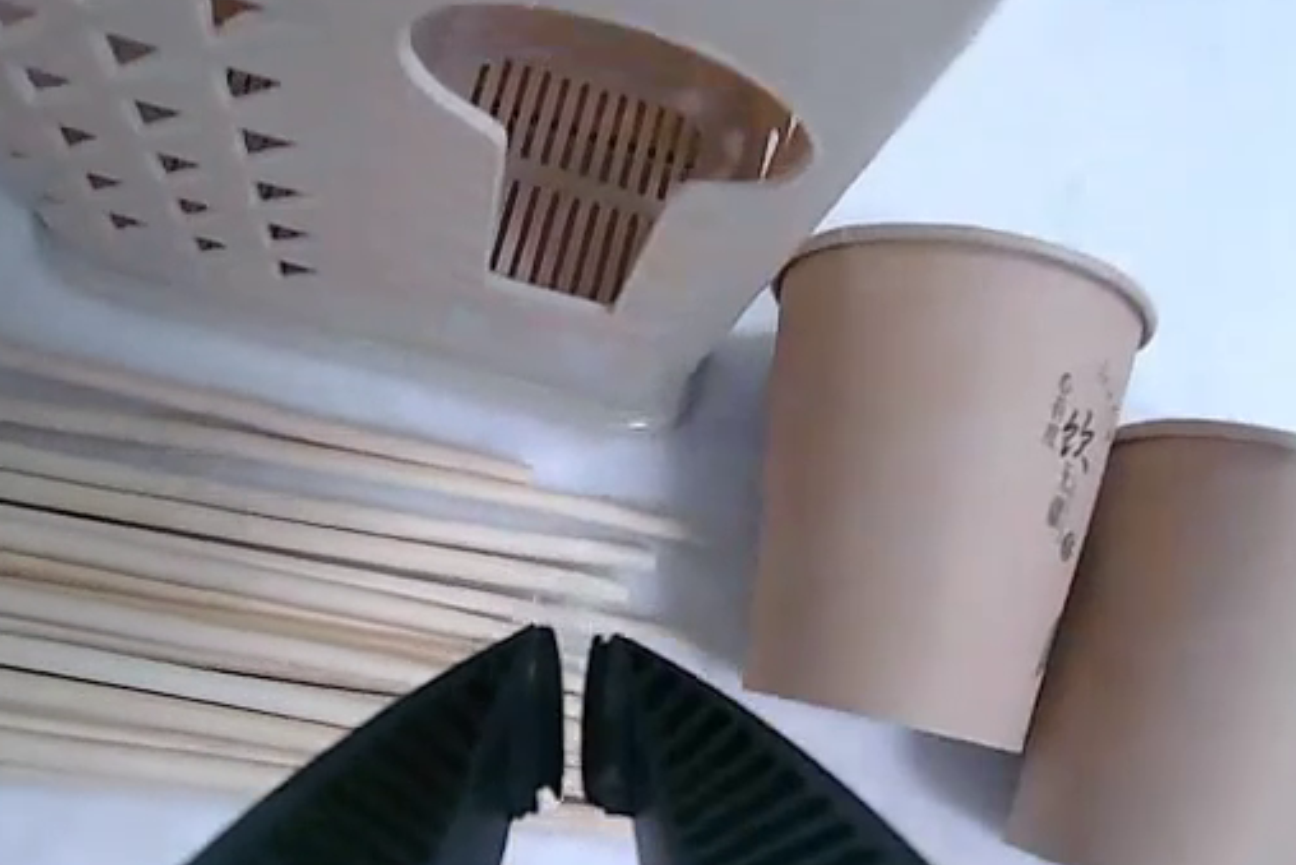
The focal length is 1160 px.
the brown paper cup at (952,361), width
Approx. 6 centimeters.

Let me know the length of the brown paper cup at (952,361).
Approx. 8 centimeters.

